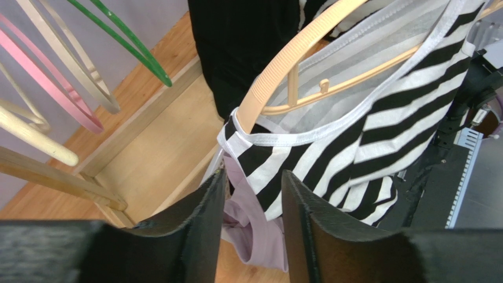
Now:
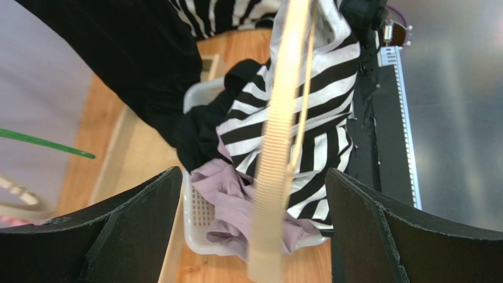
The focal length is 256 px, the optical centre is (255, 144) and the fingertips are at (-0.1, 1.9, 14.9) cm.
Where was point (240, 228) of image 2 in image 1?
[251, 221]
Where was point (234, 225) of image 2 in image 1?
[247, 215]
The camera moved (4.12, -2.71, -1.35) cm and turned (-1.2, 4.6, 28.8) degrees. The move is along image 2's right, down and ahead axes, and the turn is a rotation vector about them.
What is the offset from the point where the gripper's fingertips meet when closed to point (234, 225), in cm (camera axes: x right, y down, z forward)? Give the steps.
Match in image 1: (247, 215)
Lens distortion: small
With the camera's turn undone = (247, 215) rotated by (1.2, -4.6, -28.8) degrees = (261, 210)
Shift in x = 261 - 234 = 27 px
Pixels from centre = 261 - 255 = 6 px
Depth = (focal length · move right - pixels from centre · move ahead) / shift = (256 · 4.12 - 6 · (-1.35)) / 27 = (1054.72 - (-8.1)) / 27 = 1062.82 / 27 = 39.4 cm
Right of the camera = (x - centre x) · depth / focal length = (234 - 255) · 39.4 / 256 = -3.2 cm
Down from the camera = (y - centre y) · depth / focal length = (225 - 144) · 39.4 / 256 = 12.5 cm
Offset = (right, down, depth) - fingertips = (-3.2, 12.5, 39.4) - (-0.1, 1.9, 14.9) = (-3.1, 10.6, 24.5) cm
Between the fingers? no
